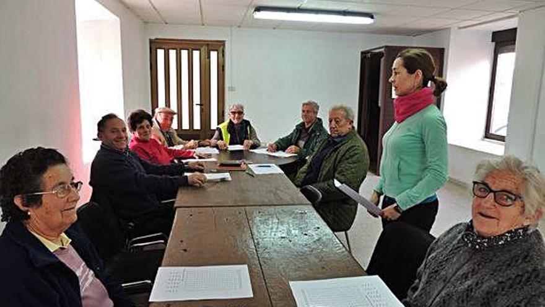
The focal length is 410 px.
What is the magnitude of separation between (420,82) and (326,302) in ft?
4.23

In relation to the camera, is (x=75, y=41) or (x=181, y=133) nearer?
(x=75, y=41)

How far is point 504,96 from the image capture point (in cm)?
614

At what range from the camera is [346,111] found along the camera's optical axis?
3021mm

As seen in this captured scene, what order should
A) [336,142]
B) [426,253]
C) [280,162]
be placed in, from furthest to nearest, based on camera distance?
[280,162] > [336,142] > [426,253]

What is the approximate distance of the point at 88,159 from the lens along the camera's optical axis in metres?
4.15

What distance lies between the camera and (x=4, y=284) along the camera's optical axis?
1.07m

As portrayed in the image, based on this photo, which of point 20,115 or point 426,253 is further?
point 20,115

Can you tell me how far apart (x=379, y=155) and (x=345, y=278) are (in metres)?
5.30

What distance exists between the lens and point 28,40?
2.53 metres

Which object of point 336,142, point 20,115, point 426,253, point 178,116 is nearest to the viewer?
point 426,253

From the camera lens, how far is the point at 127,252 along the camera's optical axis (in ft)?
7.67

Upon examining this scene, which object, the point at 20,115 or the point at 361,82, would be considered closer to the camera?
the point at 20,115

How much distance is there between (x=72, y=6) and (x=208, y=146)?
192 cm

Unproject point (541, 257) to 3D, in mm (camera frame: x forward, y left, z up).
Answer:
(1146, -753, -291)

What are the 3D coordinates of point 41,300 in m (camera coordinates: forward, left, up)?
(1.12, 0.63, -0.40)

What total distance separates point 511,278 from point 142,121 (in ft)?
9.15

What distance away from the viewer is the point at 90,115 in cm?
510

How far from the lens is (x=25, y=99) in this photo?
248 cm

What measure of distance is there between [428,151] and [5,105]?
224 cm

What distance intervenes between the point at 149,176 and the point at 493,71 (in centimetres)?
570

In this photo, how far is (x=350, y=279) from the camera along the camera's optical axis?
54.9 inches

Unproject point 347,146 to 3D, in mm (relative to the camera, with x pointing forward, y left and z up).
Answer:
(2910, -535, 48)
